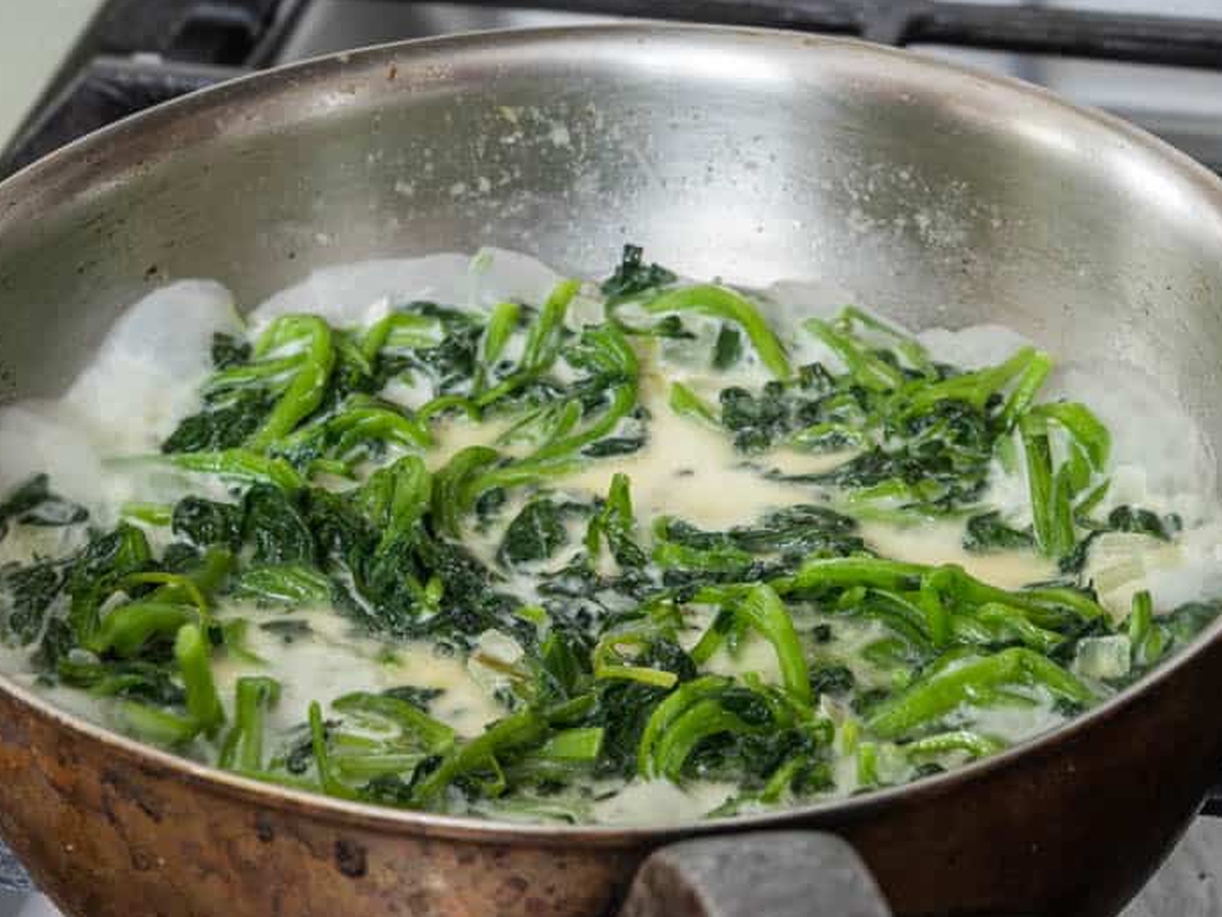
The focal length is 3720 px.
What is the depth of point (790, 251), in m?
0.76
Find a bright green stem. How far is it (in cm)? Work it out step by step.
Pixel: (973, 689)
Edge pixels: (866, 719), (1067, 670)
Size in pixels = √((1067 − 866)² + (719 − 670)²) = 207 px
Physical size ≈ 3.5 cm
Depth = focal length × physical size / size in pixels = 3720 × 3.5 / 207 = 62.9 cm
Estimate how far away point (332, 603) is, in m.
0.67
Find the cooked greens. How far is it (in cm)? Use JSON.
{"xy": [590, 555], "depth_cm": 68.5}
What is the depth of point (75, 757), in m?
0.53
